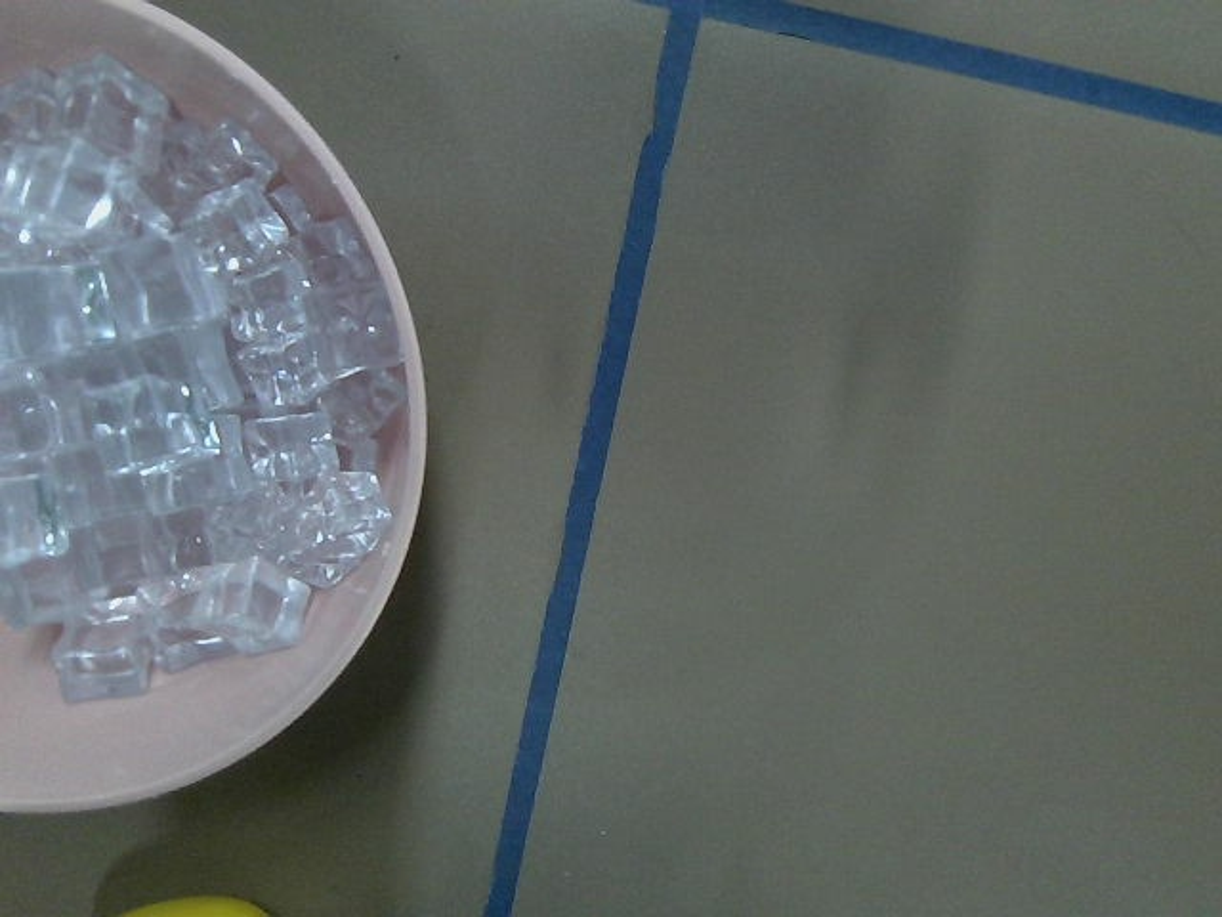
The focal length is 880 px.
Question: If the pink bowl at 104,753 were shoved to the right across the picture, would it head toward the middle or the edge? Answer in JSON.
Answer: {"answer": "the middle"}

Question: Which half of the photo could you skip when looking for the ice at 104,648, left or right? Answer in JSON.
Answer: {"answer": "right"}

